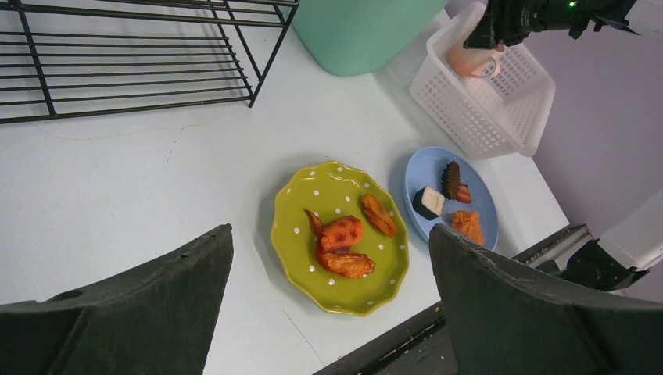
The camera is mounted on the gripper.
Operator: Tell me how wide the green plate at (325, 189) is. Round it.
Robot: 19 centimeters
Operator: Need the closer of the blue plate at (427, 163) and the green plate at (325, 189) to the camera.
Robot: the green plate
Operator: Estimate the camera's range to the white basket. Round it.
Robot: 54 centimeters
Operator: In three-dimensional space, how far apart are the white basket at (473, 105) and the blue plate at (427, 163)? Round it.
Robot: 12 centimeters
